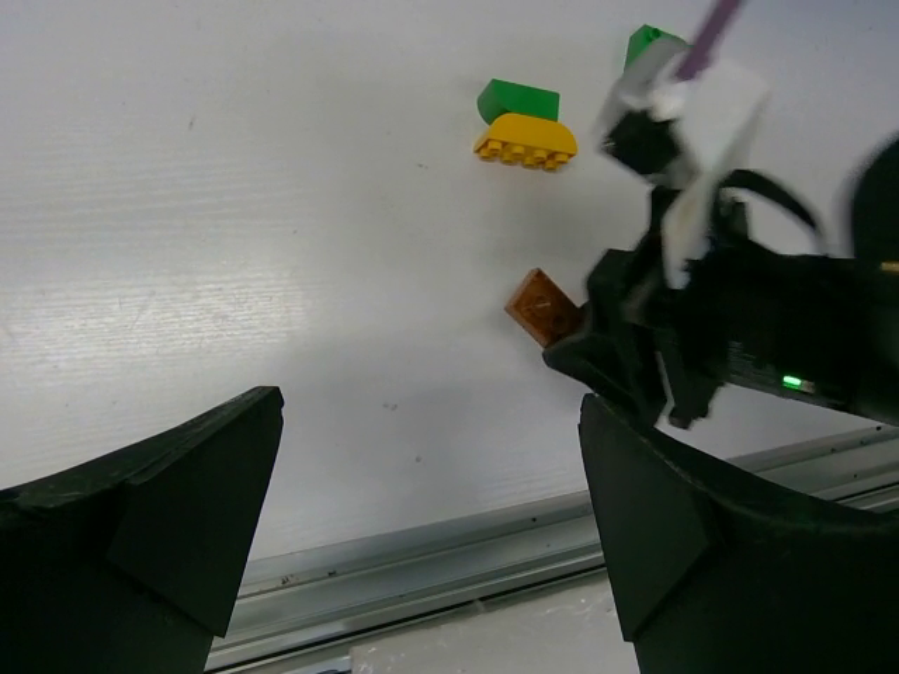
If I draw an arrow from the brown lego near (x=538, y=305) to the gripper, does it point right or left?
left

To close the horizontal gap between the brown lego near (x=538, y=305) and the gripper by moving only the brown lego near (x=538, y=305), should it be shifted right or left?
left

